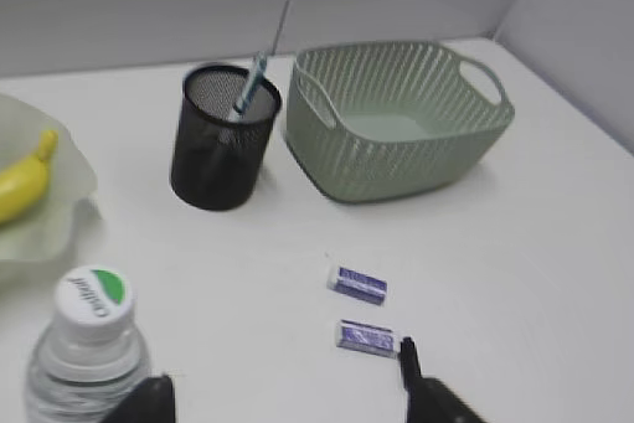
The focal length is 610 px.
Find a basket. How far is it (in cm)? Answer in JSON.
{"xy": [388, 123], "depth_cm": 68.4}
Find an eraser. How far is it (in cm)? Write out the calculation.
Pixel: (355, 284)
Edge pixels: (329, 275), (384, 294)
Size in the image = √((384 − 329)² + (294 − 275)²) = 58 px
Actual size ≈ 4.7 cm
Depth = focal length × actual size / size in the image = 610 × 4.7 / 58 = 49.4 cm
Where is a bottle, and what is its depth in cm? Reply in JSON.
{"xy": [91, 359], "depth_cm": 25.6}
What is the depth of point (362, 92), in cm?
66.3
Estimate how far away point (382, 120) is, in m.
0.685
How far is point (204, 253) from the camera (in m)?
0.497
